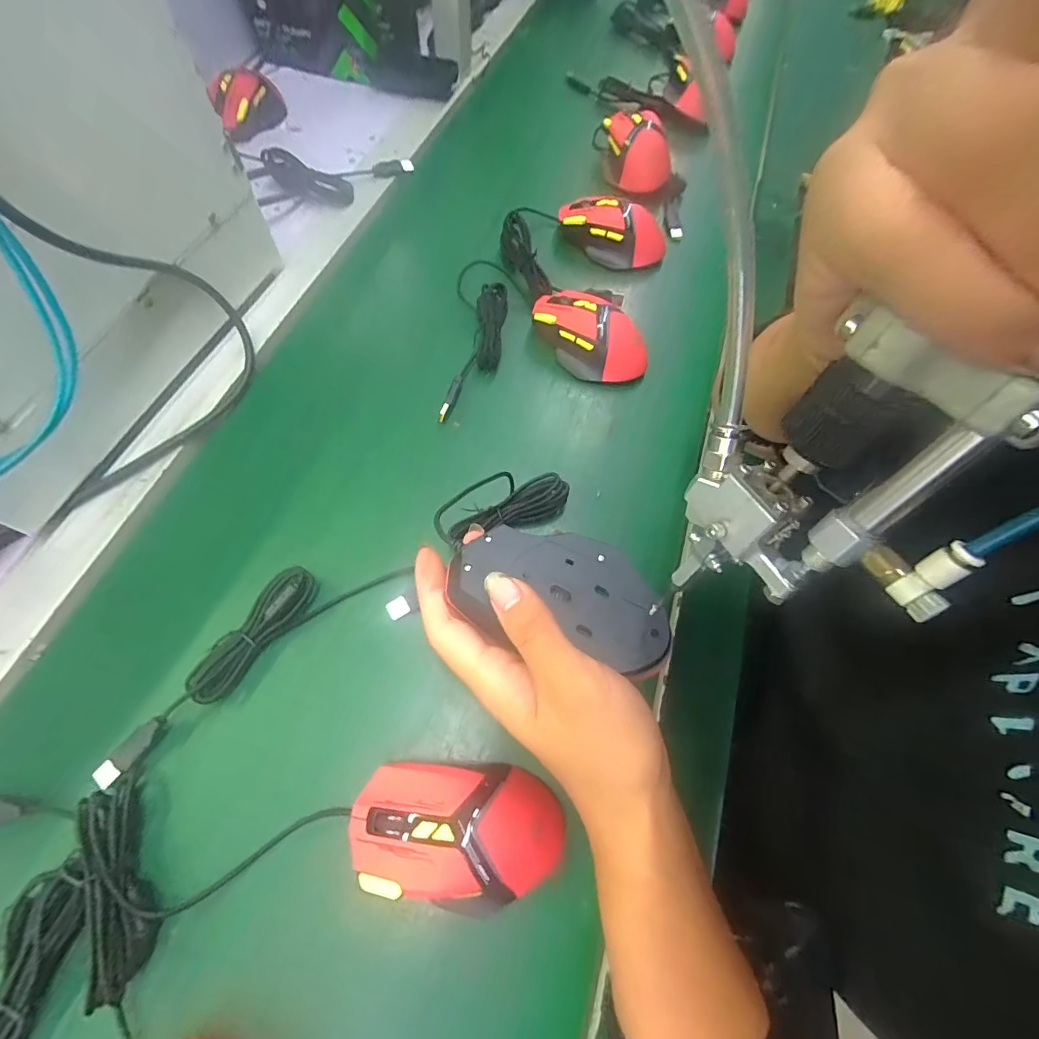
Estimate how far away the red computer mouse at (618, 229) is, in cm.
49.2
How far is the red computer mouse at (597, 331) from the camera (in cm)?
42.8
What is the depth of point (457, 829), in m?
0.24
